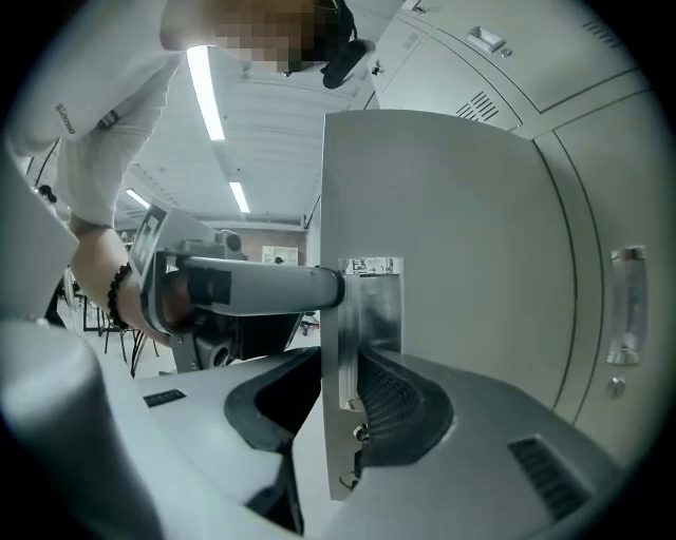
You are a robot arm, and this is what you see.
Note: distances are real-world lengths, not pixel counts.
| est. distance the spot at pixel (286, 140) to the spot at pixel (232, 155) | 3 feet. |
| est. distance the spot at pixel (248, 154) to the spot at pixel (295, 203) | 5 feet. |
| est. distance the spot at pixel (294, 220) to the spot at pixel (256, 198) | 4 feet. |
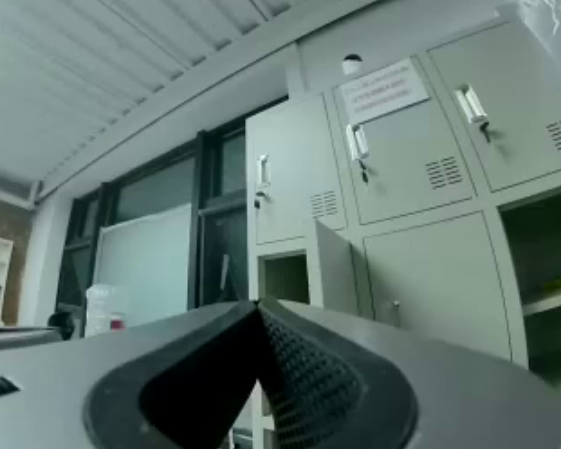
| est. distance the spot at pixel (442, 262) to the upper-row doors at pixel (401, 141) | 1 foot. |
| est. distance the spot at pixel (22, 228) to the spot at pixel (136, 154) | 9 feet. |
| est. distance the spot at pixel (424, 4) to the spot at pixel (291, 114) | 4 feet. |
